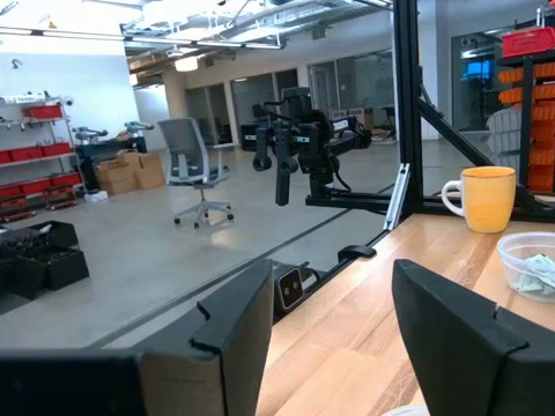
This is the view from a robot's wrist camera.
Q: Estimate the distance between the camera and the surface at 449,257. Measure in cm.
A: 56 cm.
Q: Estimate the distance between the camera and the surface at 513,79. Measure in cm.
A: 213 cm.
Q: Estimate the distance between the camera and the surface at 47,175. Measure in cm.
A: 494 cm.
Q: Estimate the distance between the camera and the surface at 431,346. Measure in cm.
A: 8 cm.
